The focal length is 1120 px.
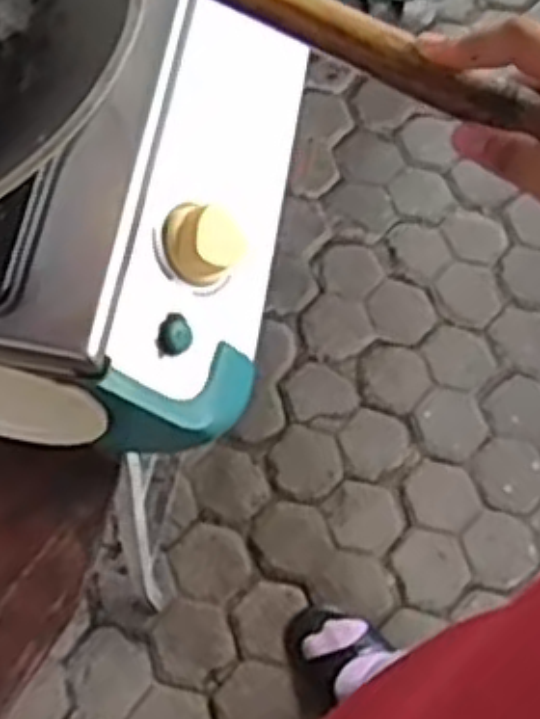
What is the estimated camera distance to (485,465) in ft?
5.012

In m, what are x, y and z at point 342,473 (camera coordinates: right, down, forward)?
(0.094, 0.146, 1.505)

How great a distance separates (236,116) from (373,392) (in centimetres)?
84.0

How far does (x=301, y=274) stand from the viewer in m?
1.615

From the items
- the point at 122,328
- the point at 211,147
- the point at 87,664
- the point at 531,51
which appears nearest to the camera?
the point at 531,51

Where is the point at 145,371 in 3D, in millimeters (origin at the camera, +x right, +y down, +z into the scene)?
(-73, 6, 660)

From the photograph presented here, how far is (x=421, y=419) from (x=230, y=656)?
39.8 cm

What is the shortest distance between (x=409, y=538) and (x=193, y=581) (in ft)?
0.924

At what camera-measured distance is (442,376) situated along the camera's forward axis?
1.563 metres

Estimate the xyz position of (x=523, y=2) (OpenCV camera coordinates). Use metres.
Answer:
(0.424, -0.595, 1.841)

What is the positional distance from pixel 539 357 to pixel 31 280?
3.637ft

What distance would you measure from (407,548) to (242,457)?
0.239 meters

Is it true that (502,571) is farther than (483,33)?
Yes

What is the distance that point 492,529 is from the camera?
149.9cm

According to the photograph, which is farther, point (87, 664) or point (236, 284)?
point (87, 664)

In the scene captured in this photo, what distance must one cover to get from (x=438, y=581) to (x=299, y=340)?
36.4 centimetres

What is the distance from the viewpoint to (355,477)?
59.22 inches

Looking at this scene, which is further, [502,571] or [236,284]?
[502,571]

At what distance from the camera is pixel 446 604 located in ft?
4.755

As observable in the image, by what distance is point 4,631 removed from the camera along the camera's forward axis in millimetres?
714

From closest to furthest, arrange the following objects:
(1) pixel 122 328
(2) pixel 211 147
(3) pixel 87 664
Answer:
(1) pixel 122 328, (2) pixel 211 147, (3) pixel 87 664

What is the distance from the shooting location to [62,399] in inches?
25.51

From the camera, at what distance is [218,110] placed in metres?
0.746
